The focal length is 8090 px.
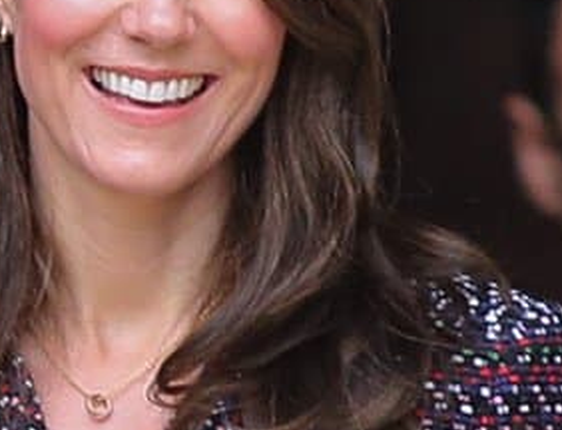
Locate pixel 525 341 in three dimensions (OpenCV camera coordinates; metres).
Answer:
(0.17, 0.09, 5.61)

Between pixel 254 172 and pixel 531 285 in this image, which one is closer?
pixel 254 172

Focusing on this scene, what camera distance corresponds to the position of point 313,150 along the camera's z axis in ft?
18.6

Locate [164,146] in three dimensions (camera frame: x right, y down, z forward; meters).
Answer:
(-0.08, -0.05, 5.44)

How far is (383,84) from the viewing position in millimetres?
5713

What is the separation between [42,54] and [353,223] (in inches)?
10.5

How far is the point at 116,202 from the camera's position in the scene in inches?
222

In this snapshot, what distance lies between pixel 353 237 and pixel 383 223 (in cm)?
6

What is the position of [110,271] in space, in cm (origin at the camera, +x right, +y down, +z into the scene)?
(-12, 4, 569)

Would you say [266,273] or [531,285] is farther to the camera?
[531,285]

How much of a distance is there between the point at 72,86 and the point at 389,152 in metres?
0.38

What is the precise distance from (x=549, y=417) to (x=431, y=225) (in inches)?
10.3

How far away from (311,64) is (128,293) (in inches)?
8.8

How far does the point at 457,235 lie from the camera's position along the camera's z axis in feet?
19.0

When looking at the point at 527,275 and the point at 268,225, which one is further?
the point at 527,275

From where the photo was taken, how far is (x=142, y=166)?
215 inches

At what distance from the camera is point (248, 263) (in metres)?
5.63

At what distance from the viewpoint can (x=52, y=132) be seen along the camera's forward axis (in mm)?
5568

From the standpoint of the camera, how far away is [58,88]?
5.49 metres

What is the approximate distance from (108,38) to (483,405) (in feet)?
1.24

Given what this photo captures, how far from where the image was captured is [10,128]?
19.0ft
